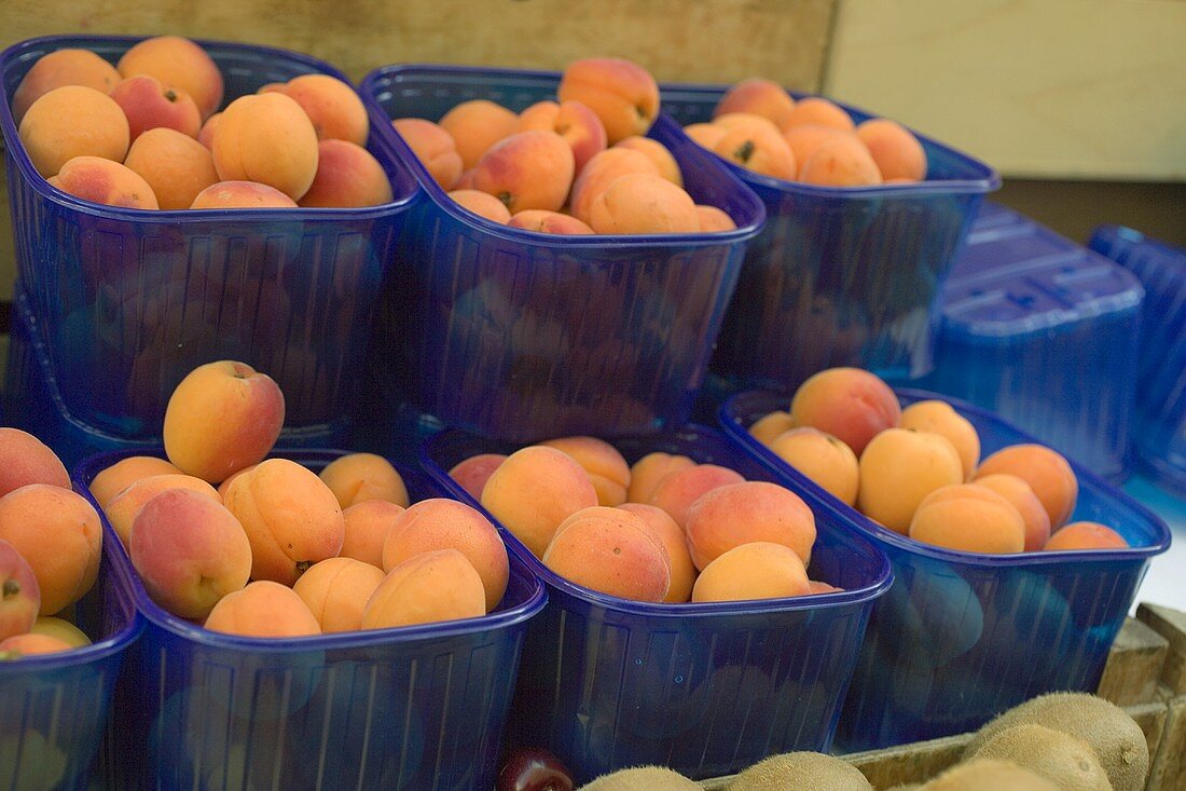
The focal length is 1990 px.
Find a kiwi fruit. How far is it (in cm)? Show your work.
Position in the image: (801, 775)
Endpoints: (733, 778), (863, 775)
Apparent size = √((863 - 733)² + (778 - 775)²) = 130 px
Physical size ≈ 4.9 cm
Distance from the camera = focal length × physical size / apparent size = 1990 × 4.9 / 130 = 75.0 cm
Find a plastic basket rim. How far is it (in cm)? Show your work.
Position in the image: (294, 641)
Endpoints: (106, 539), (533, 616)
Apparent size = √((533 - 106)² + (616 - 539)²) = 434 px
Physical size ≈ 15.4 cm
Distance from the camera = focal length × physical size / apparent size = 1990 × 15.4 / 434 = 70.6 cm
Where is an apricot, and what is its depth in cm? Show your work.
Position in the image: (611, 555)
Endpoints: (554, 535), (671, 575)
Apparent size = √((671 - 554)² + (575 - 535)²) = 124 px
Physical size ≈ 4.8 cm
Distance from the camera = focal length × physical size / apparent size = 1990 × 4.8 / 124 = 77.0 cm
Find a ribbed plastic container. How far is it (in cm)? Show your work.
Position in the image: (685, 650)
Endpoints: (528, 639), (855, 657)
Apparent size = √((855 - 528)² + (657 - 639)²) = 327 px
Physical size ≈ 12.9 cm
Distance from the camera = focal length × physical size / apparent size = 1990 × 12.9 / 327 = 78.5 cm
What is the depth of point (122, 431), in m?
0.85
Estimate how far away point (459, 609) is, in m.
0.73
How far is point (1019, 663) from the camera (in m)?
0.88
